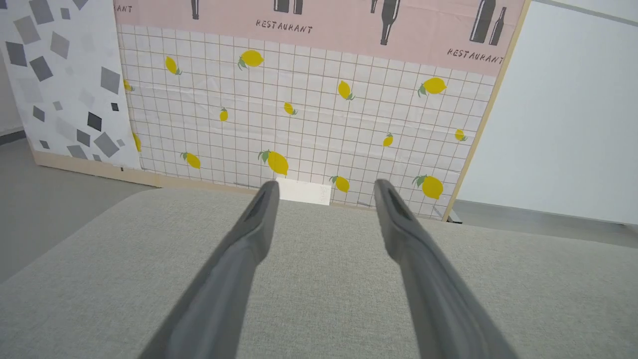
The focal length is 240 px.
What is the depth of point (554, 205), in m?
1.117
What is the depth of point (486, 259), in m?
0.337
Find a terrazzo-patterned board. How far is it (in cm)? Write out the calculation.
Location: (329, 91)
Opposite edges: (129, 109), (485, 109)
Size in pixels = 485 - 129 = 356 px
Physical size ≈ 127.5 cm
Depth = focal length * physical size / size in pixels = 240 * 127.5 / 356 = 86.0 cm
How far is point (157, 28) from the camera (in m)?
0.774
